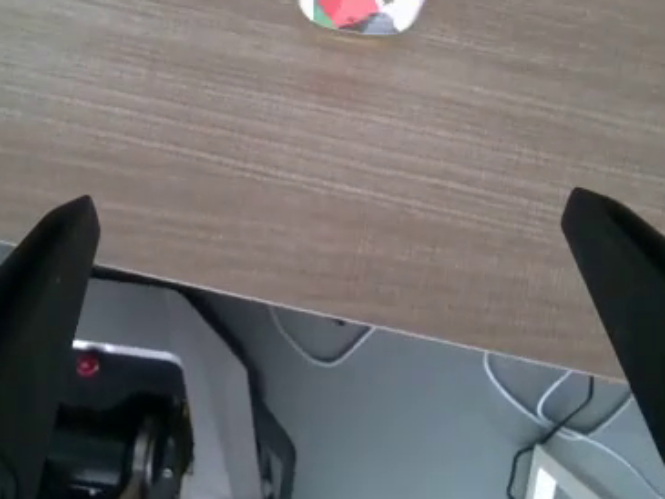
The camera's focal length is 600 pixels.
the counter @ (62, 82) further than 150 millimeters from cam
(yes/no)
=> Yes
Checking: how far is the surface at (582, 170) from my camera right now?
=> 332 millimeters
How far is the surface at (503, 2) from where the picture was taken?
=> 330 millimeters
